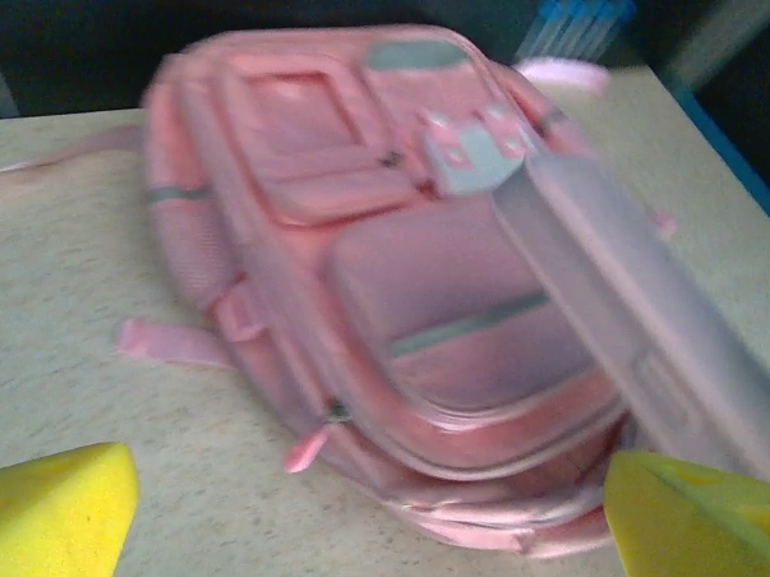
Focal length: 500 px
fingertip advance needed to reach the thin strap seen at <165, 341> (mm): 216
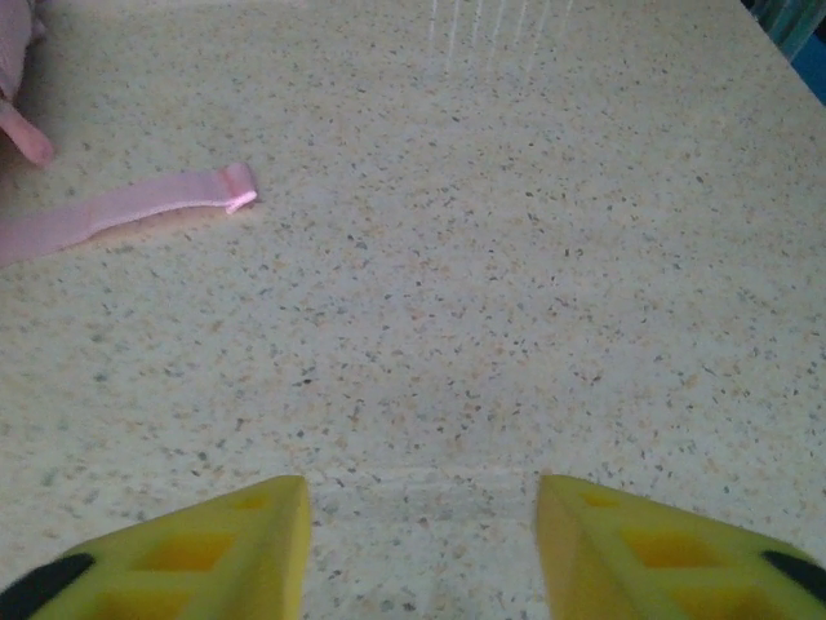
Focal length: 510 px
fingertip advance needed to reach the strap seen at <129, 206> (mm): 151
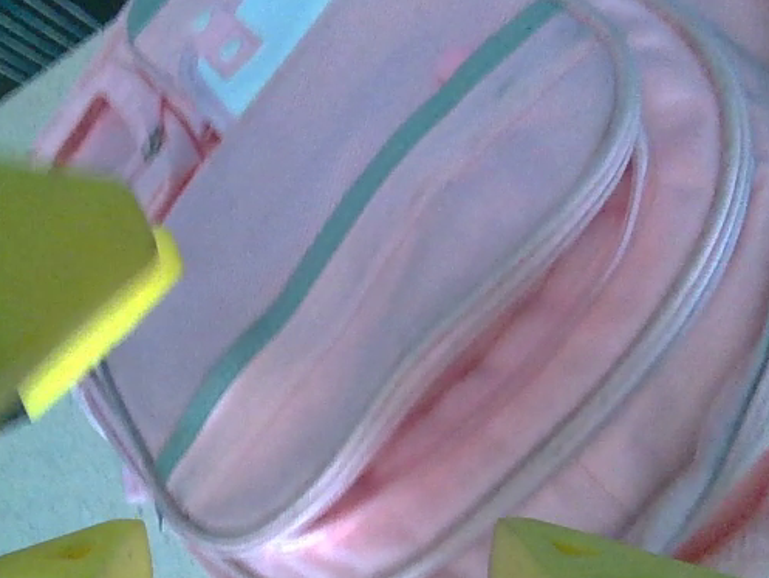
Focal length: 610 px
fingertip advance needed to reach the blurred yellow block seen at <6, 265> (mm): 5
